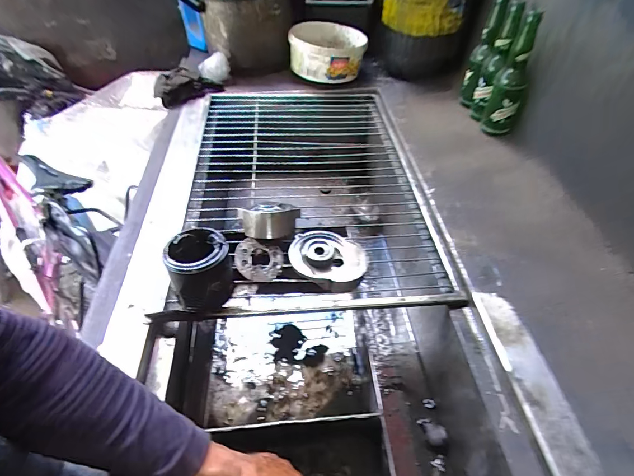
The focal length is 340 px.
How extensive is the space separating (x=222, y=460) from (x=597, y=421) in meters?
0.392

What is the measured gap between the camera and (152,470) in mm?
307

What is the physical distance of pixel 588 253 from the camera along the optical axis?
51.7cm

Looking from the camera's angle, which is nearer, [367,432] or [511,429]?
[511,429]

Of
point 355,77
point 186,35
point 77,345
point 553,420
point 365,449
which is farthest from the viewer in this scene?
point 186,35

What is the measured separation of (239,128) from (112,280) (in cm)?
43.8

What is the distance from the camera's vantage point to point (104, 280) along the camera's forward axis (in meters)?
0.489

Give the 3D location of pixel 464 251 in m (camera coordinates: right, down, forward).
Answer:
(0.222, 0.021, 0.518)

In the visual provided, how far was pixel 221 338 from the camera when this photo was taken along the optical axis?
25.03 inches

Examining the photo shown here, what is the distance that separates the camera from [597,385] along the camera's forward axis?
39.4 centimetres

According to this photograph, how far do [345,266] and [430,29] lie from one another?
0.647 meters

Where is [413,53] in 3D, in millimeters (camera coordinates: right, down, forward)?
(242, -464, 863)

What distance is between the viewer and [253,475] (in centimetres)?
33.7

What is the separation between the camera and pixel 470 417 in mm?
446

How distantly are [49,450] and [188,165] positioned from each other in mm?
502

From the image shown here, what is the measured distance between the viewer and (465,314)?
1.603ft

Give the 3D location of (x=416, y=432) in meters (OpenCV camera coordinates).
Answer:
(0.159, 0.310, 0.548)

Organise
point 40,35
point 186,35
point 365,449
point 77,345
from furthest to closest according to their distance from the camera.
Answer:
1. point 40,35
2. point 186,35
3. point 365,449
4. point 77,345

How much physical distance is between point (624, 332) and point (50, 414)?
62.1 centimetres

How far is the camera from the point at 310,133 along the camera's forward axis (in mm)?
762

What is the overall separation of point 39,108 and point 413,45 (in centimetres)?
132.9

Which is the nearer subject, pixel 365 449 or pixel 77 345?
pixel 77 345

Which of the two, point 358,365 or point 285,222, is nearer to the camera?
point 285,222
